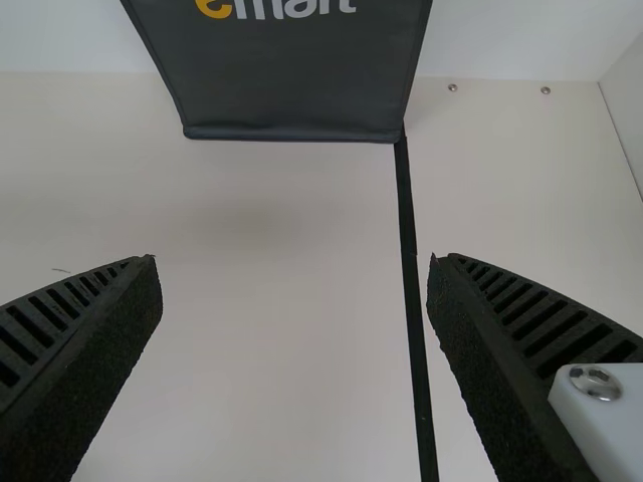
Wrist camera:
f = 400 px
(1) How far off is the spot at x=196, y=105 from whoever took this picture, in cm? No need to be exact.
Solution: 50 centimetres
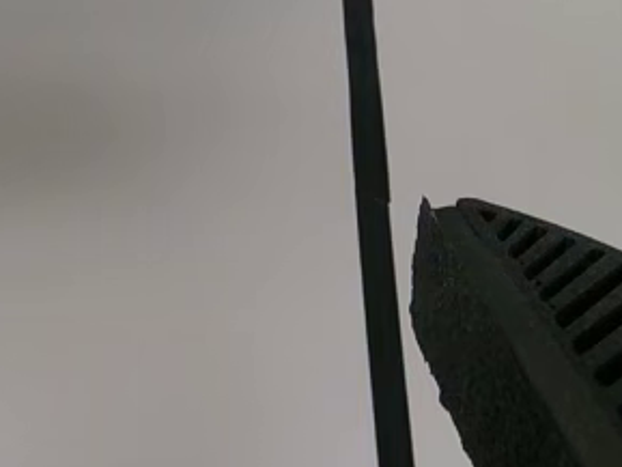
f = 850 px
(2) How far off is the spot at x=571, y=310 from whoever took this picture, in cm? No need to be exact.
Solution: 10 centimetres
